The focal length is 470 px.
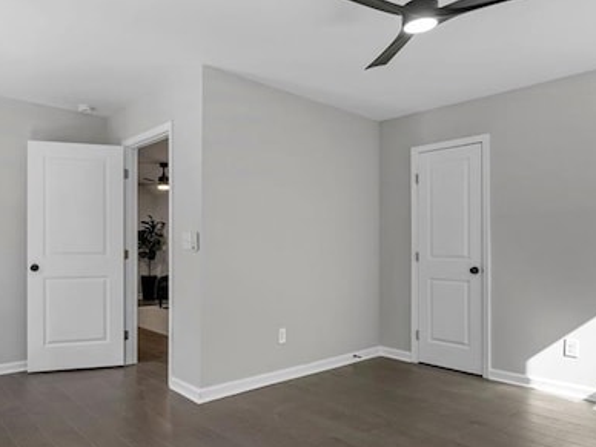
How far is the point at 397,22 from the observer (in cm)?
290

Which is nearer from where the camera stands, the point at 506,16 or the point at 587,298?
the point at 506,16

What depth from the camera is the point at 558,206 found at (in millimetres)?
3953

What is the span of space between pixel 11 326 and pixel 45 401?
113 centimetres

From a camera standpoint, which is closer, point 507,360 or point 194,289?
point 194,289

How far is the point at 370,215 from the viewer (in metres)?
5.07

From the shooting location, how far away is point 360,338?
15.9ft

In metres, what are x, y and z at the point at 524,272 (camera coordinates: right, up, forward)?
(1.87, -0.41, 4.09)

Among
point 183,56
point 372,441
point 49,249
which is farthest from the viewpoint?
point 49,249

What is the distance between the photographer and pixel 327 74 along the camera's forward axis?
12.5 feet

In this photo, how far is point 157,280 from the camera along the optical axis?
937cm

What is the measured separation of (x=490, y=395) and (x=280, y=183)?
7.80ft

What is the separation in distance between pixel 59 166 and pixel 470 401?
3.97 m

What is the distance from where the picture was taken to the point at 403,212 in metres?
4.96

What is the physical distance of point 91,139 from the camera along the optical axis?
4.71 meters

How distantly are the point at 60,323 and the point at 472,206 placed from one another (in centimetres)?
390

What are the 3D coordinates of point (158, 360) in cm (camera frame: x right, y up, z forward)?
(-139, -137, 459)

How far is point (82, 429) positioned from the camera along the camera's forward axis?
2832mm

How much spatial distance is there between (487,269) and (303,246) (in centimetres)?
163

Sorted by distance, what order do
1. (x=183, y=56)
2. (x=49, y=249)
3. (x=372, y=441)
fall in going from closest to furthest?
(x=372, y=441) → (x=183, y=56) → (x=49, y=249)

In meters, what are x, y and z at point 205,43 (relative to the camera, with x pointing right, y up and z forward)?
(-0.63, 1.19, 3.15)

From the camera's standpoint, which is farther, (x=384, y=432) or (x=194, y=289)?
(x=194, y=289)

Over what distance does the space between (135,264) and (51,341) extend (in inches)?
40.2
